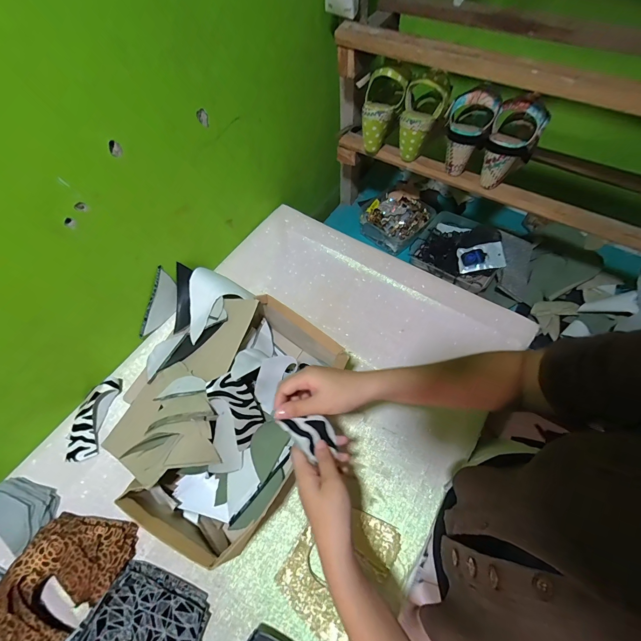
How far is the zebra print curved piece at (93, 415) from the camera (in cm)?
54.9
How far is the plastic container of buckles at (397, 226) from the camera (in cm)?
87.6
